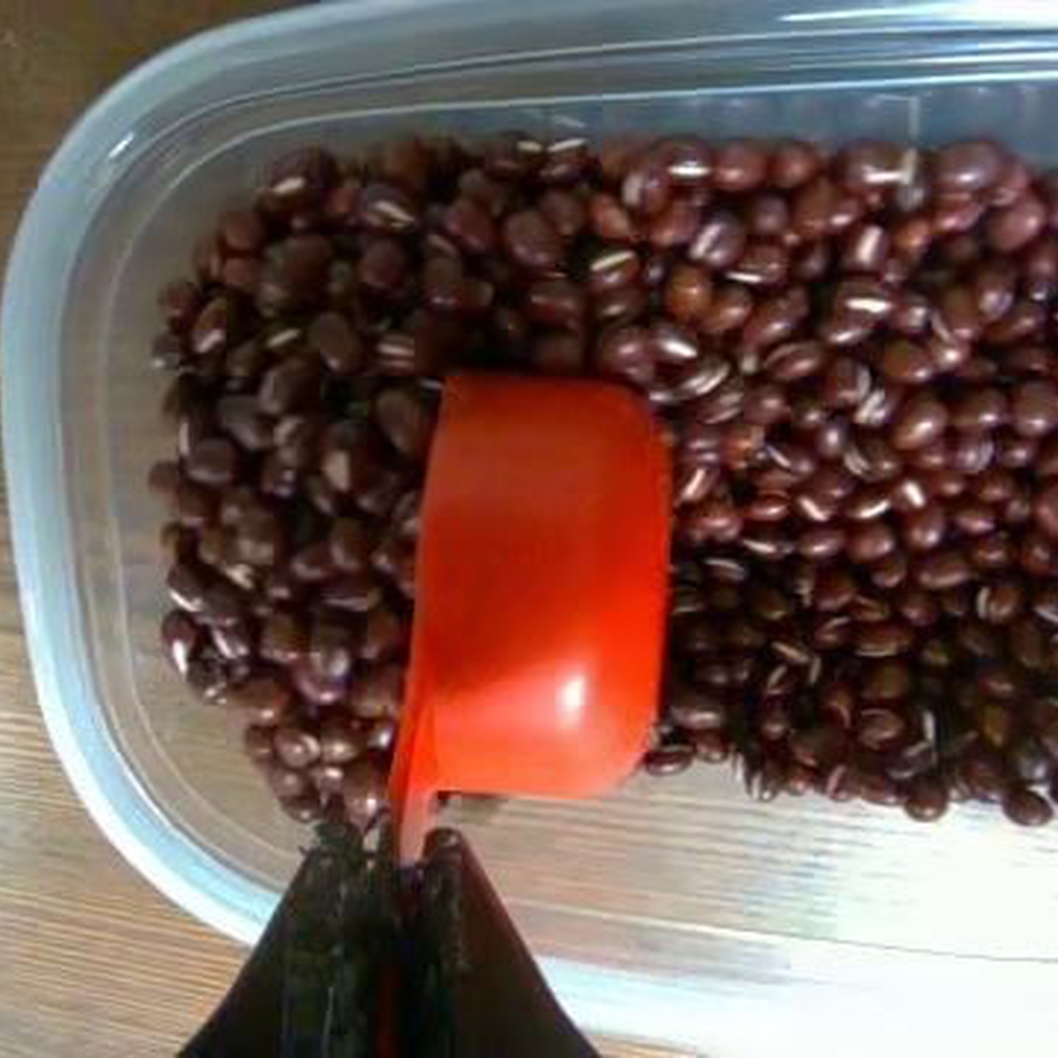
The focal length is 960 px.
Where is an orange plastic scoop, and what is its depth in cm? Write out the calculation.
Location: (542, 583)
Opposite edges: (415, 612), (664, 640)
Apparent size = sqrt((664 - 415)^2 + (640 - 612)^2) = 251 px
Physical size: about 3.0 cm
Depth = focal length * physical size / apparent size = 960 * 3.0 / 251 = 11.5 cm
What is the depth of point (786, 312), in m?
0.121
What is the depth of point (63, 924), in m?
0.237
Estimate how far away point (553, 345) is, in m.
0.120
